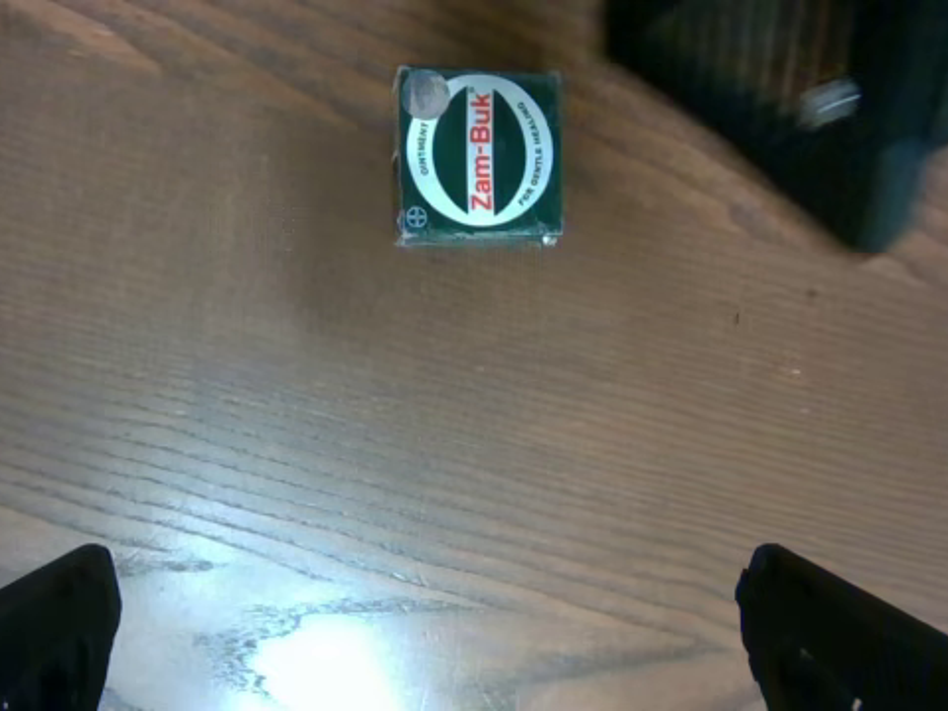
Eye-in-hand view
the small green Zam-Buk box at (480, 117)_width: 6.3 cm.
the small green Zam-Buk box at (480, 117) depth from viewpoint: 23.9 cm.
